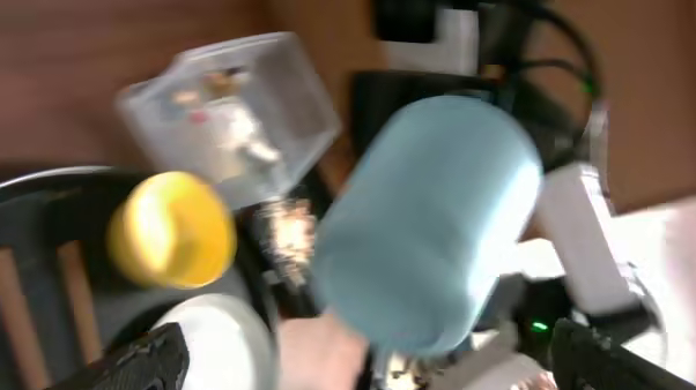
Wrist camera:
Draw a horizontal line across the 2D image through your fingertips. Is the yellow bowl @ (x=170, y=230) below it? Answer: No.
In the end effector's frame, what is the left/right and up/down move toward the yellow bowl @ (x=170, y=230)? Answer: Left: 22.2 cm, then down: 13.2 cm.
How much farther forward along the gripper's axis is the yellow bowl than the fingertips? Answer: About 29.1 cm.
